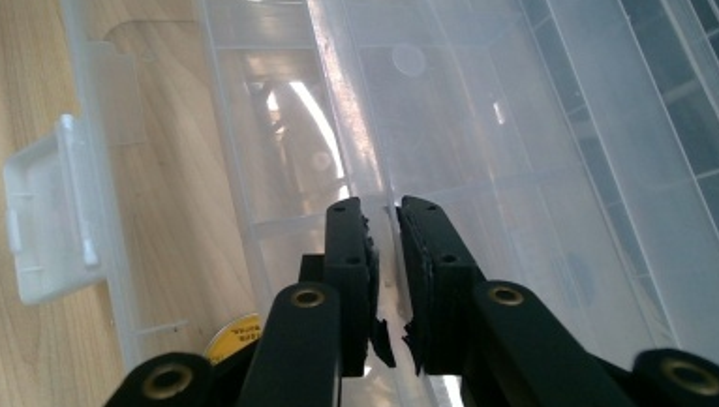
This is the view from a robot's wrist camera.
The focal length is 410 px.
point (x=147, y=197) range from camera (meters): 0.25
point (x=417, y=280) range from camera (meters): 0.08
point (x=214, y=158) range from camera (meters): 0.27
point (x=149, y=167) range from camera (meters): 0.26
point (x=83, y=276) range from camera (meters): 0.16
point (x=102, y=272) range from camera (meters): 0.15
